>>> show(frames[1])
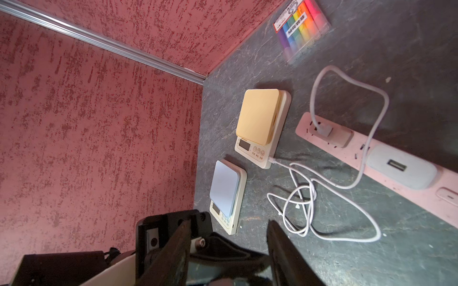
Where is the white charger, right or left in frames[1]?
right

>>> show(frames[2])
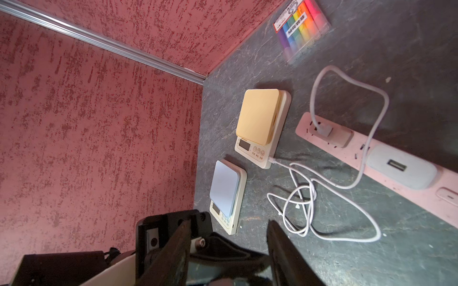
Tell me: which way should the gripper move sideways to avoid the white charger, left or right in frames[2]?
left

